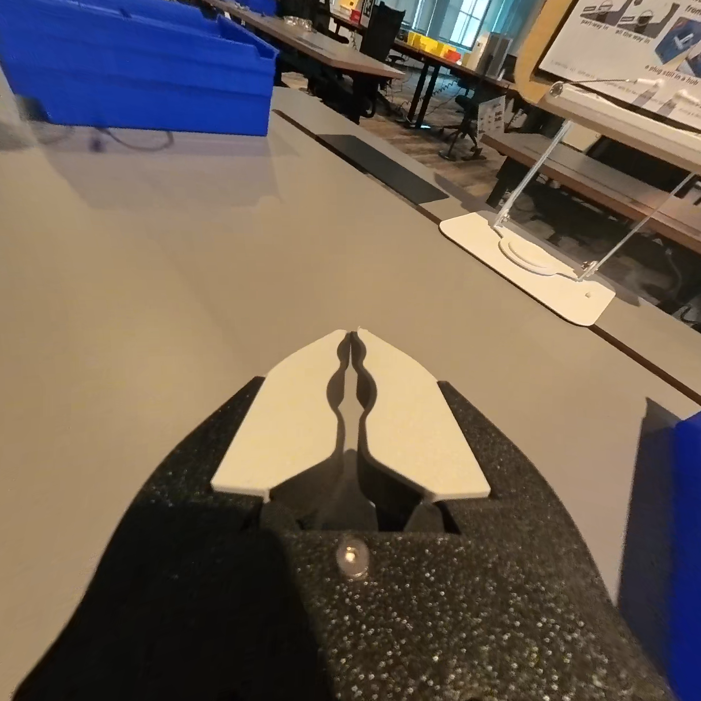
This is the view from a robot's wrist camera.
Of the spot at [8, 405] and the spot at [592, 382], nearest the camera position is the spot at [8, 405].
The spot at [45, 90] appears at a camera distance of 315 millimeters.
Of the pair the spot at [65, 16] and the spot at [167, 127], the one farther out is the spot at [167, 127].
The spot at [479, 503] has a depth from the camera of 60 millimeters.
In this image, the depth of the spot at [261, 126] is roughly 455 millimeters.
